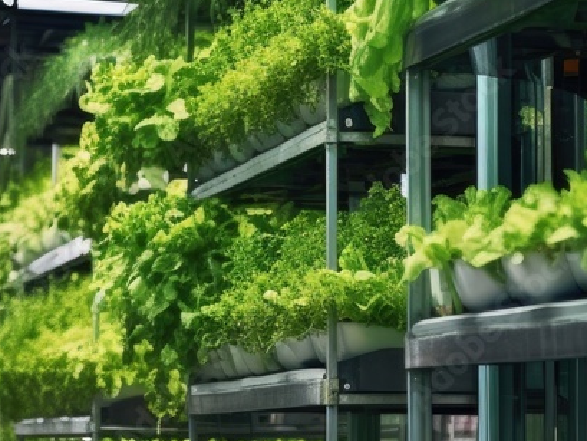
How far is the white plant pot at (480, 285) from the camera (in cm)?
435.2
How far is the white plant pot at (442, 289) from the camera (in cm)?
467.2
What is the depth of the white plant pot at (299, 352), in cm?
607.8
